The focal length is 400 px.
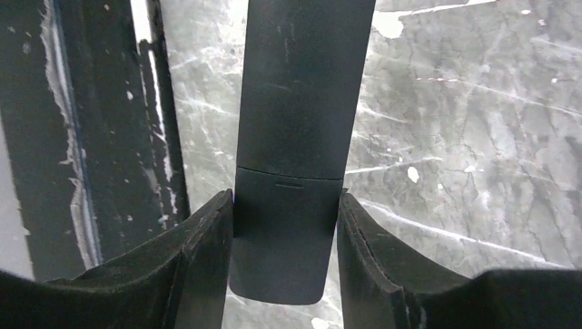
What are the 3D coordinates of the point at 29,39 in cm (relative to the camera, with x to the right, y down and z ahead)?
(-16.4, -7.9, 24.7)

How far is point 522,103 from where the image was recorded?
19.3cm

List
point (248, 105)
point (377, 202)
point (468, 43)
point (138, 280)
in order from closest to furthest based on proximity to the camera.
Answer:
point (138, 280), point (248, 105), point (468, 43), point (377, 202)

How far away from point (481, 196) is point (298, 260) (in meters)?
0.116

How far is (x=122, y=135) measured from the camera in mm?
247

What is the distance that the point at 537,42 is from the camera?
18.7cm

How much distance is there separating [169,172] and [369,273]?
19.0 centimetres

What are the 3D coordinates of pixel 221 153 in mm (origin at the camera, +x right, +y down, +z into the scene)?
(-41, -7, 235)

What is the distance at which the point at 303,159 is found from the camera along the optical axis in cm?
13.1

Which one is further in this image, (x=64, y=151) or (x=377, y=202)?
(x=64, y=151)

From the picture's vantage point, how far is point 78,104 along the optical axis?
0.822ft

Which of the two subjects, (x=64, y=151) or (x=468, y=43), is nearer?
(x=468, y=43)

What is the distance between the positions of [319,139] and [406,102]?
3.79 inches

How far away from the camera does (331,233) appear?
143 mm

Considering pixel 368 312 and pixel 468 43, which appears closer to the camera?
pixel 368 312

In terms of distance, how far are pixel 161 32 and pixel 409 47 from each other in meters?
0.143

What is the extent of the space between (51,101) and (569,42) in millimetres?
294

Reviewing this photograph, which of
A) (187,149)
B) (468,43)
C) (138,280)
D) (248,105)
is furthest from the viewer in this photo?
(187,149)

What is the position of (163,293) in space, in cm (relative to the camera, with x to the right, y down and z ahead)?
(-2.4, 2.4, 7.5)

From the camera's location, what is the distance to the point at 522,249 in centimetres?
20.4

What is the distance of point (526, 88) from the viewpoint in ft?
0.628

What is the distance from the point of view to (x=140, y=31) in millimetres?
234

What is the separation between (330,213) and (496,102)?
0.117 meters
